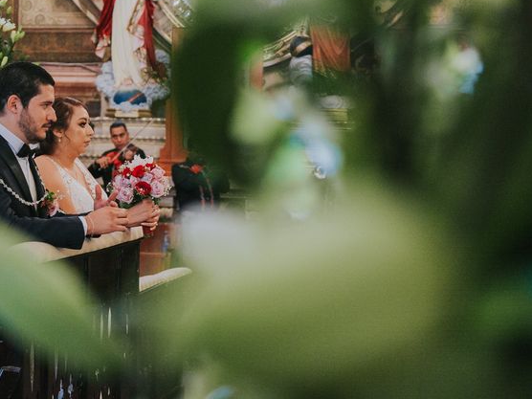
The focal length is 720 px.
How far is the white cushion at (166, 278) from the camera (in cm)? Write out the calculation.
Edges: (138, 286), (191, 270)
Real size ~ 18.4 cm
Size in pixels = sqrt((191 - 138)**2 + (286 - 270)**2) = 55 px
Depth = focal length * real size / size in pixels = 720 * 18.4 / 55 = 240.9 cm
